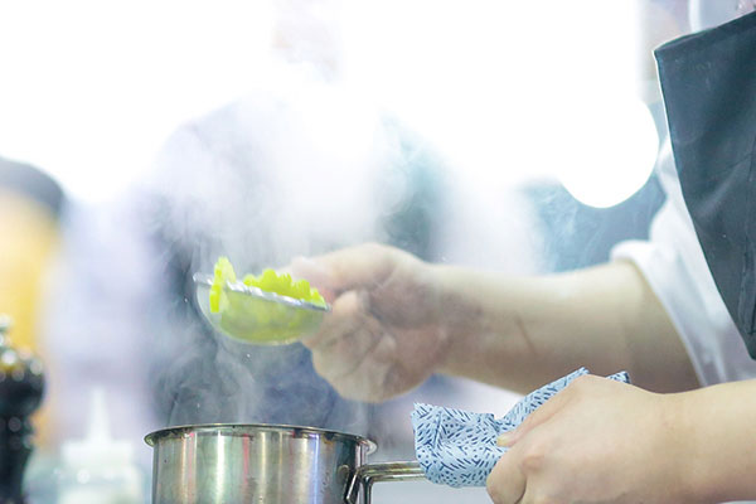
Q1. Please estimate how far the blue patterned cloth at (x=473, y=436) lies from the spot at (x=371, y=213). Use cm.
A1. It comes to 41.5 centimeters.

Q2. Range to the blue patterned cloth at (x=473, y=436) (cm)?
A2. Estimated at 89.3 centimeters.

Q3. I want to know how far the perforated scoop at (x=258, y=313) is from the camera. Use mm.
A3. I'd estimate 1164 millimeters.

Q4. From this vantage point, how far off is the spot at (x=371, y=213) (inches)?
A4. The spot at (x=371, y=213) sits about 50.0 inches away.

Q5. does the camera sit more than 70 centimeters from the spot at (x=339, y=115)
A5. yes

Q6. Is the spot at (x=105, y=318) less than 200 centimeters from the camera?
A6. yes

